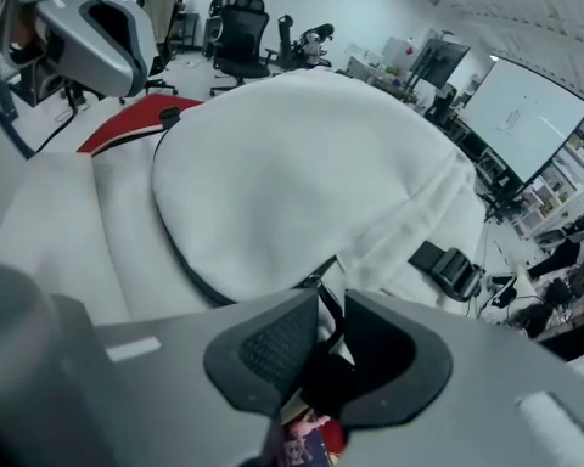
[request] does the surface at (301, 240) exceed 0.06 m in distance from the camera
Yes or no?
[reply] yes
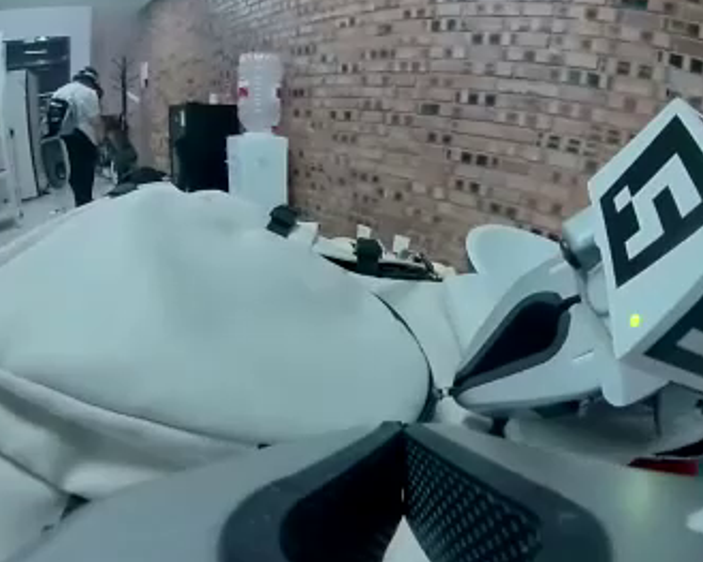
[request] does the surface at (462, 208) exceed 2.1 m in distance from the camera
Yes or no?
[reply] no
